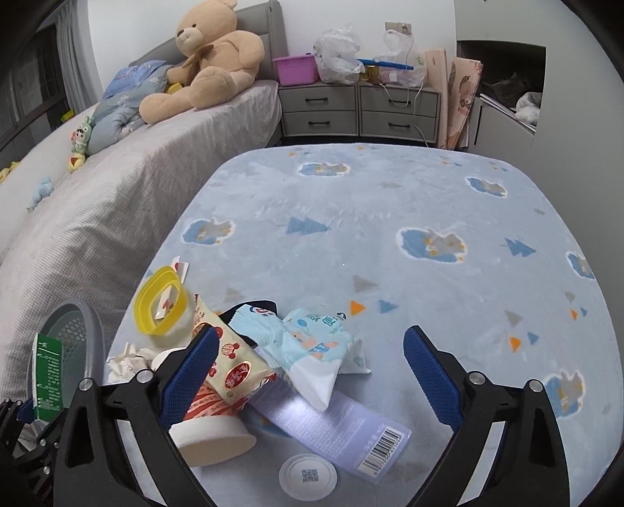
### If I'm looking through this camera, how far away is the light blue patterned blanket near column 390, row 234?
About 27.3 centimetres.

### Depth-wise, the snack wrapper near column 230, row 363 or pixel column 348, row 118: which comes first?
The snack wrapper near column 230, row 363.

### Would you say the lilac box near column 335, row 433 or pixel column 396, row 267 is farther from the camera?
Pixel column 396, row 267.

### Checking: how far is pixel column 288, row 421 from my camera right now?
About 13.0 centimetres.

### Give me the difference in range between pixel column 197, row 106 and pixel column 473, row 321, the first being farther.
About 59.3 centimetres.

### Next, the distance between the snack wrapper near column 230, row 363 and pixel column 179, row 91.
About 139.1 centimetres.

